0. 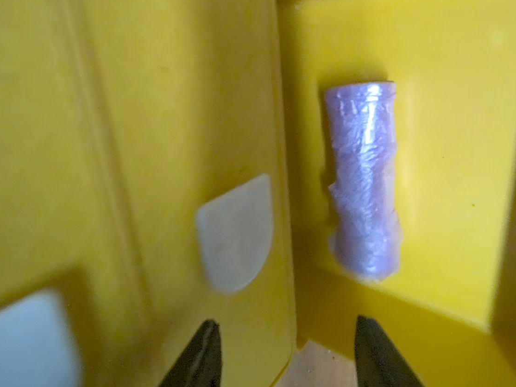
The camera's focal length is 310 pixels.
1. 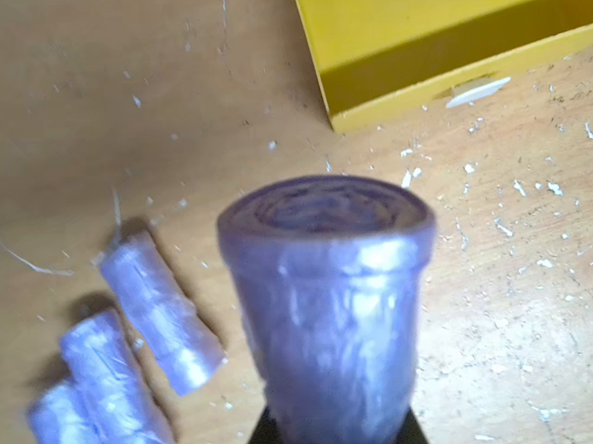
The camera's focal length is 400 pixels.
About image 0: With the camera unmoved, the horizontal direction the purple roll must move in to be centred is left.
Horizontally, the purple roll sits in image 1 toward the left.
